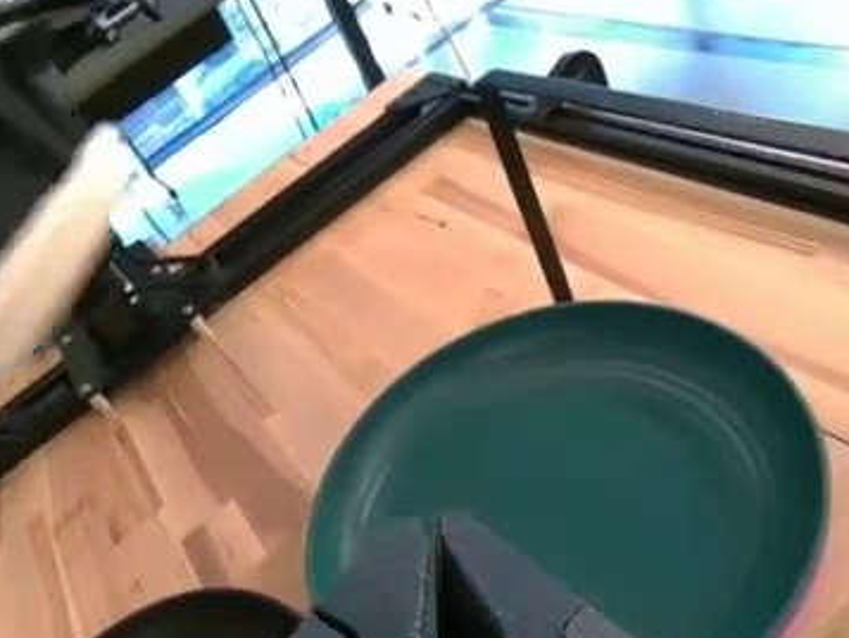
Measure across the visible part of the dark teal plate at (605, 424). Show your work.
Real size ~ 19.3 cm
Opposite edges: (359, 426), (827, 523)
Size in pixels = sqrt((827 - 359)**2 + (523 - 426)**2) = 478 px
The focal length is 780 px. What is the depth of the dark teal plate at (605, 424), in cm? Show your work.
Distance = focal length * real size / size in pixels = 780 * 19.3 / 478 = 31.5 cm
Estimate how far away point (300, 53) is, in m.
3.279
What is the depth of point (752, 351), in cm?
28.4
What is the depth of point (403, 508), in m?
0.341
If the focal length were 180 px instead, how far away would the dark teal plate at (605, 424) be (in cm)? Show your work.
Distance = focal length * real size / size in pixels = 180 * 19.3 / 478 = 7.3 cm
